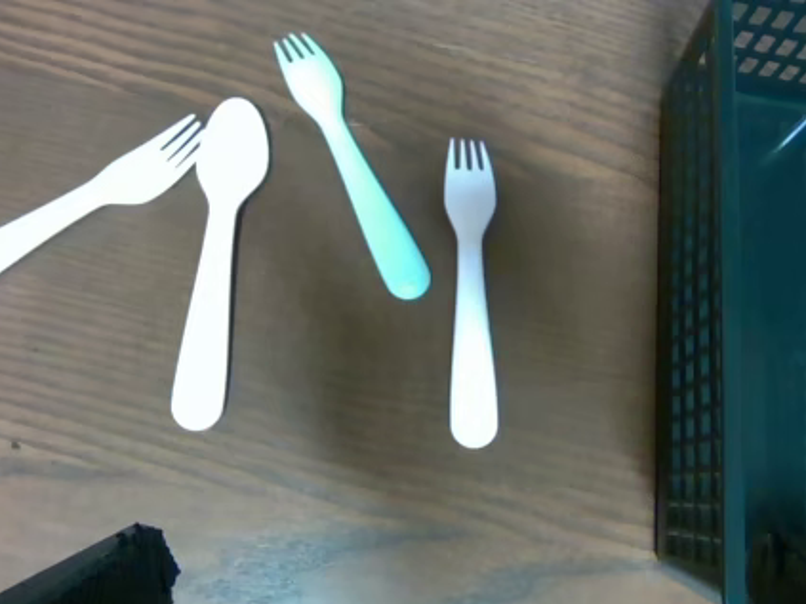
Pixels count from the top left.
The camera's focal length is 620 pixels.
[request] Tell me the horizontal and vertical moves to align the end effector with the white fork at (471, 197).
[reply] right by 10 mm, up by 0 mm
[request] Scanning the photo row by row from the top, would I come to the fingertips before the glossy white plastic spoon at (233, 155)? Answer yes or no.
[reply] no
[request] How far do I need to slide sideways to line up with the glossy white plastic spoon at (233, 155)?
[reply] left by 108 mm
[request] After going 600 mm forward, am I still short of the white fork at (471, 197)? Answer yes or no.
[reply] no
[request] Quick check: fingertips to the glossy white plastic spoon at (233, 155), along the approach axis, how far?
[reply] 243 mm
